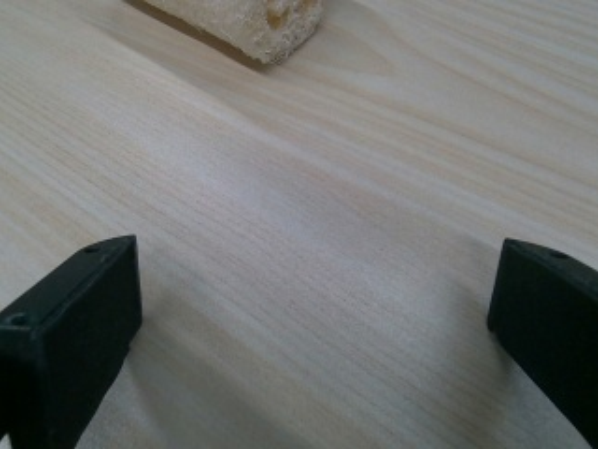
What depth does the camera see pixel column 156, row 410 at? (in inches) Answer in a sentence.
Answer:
From the lens, pixel column 156, row 410 is about 3.5 in away.
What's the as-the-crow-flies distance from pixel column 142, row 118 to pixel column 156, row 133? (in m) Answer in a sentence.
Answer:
The vector from pixel column 142, row 118 to pixel column 156, row 133 has a length of 0.008 m.
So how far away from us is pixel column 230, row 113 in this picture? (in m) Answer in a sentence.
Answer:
The camera is separated from pixel column 230, row 113 by 0.130 m.
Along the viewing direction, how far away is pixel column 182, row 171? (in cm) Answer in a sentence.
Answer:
From the viewpoint of this photo, pixel column 182, row 171 is 11.9 cm away.
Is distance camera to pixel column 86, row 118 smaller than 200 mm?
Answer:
Yep.
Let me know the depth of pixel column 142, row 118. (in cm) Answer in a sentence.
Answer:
The distance between the lens and pixel column 142, row 118 is 12.8 cm.
